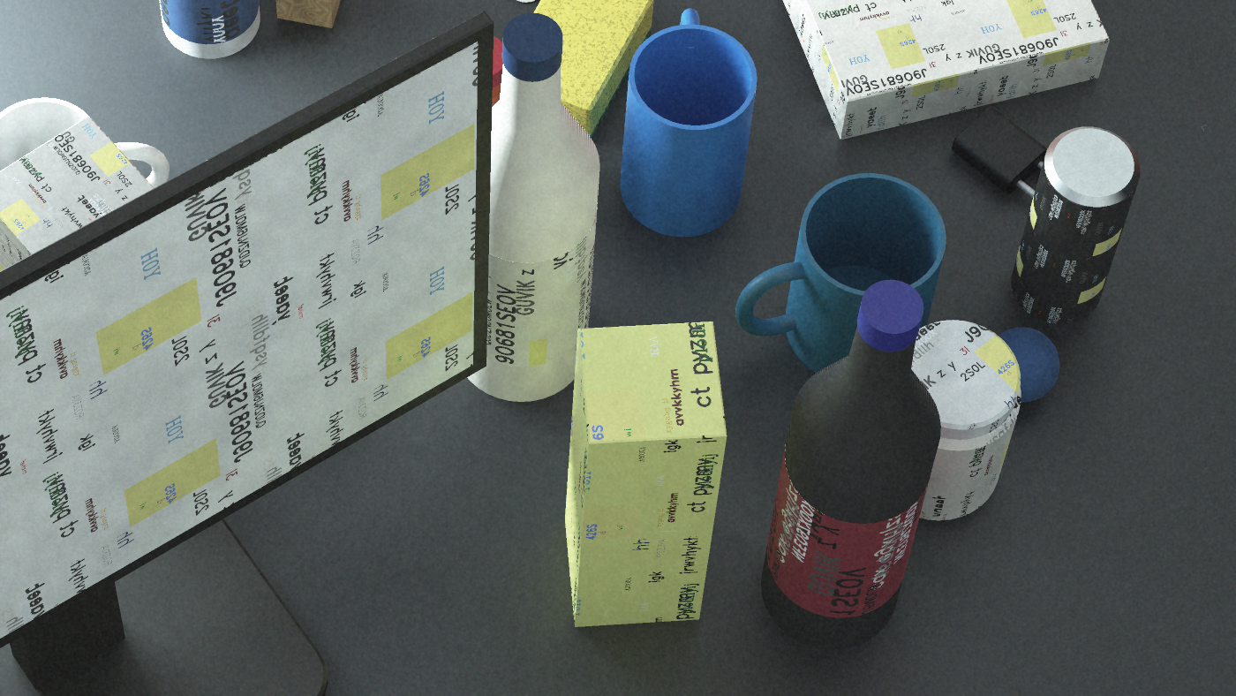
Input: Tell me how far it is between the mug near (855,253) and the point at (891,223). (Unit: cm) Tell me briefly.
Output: That's roughly 4 cm.
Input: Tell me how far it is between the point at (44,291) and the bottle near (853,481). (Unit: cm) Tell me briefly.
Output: That's roughly 43 cm.
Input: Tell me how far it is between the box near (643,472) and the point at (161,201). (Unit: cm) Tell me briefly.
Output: That's roughly 33 cm.
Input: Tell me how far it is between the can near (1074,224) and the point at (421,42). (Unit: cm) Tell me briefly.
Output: That's roughly 43 cm.
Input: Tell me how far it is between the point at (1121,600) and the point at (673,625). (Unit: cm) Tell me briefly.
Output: That's roughly 25 cm.
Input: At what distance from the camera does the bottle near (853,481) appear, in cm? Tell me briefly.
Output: The bottle near (853,481) sits about 167 cm away.
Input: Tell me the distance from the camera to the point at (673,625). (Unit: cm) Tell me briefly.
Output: Around 183 cm.
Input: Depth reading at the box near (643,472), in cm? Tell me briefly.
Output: Its depth is about 168 cm.
